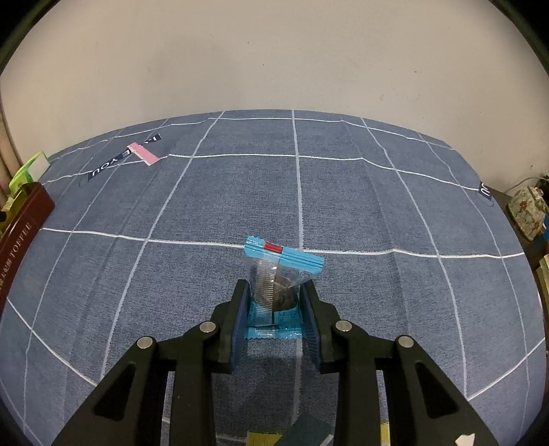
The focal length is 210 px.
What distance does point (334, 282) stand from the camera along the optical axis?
13.1 centimetres

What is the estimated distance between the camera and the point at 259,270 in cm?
10.9

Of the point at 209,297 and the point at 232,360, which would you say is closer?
the point at 232,360

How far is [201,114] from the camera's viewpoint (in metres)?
0.34

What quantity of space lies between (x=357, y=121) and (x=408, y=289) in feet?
0.99

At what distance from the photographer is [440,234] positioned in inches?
6.19

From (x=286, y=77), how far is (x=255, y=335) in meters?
0.37

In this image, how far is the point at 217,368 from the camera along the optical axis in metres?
0.06

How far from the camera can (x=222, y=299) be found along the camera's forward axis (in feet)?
0.41

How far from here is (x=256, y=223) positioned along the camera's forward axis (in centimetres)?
16.4

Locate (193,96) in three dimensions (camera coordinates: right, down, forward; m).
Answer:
(-0.152, -0.257, 0.316)

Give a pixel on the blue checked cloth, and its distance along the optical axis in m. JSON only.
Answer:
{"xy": [206, 206], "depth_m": 0.177}

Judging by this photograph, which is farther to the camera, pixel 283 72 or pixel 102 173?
pixel 283 72

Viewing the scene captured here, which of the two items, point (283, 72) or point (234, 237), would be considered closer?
point (234, 237)

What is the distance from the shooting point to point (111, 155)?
265mm

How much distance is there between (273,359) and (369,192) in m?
0.17

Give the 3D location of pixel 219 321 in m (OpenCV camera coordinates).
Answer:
(-0.024, 0.038, 0.084)

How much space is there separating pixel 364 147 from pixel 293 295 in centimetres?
23.4
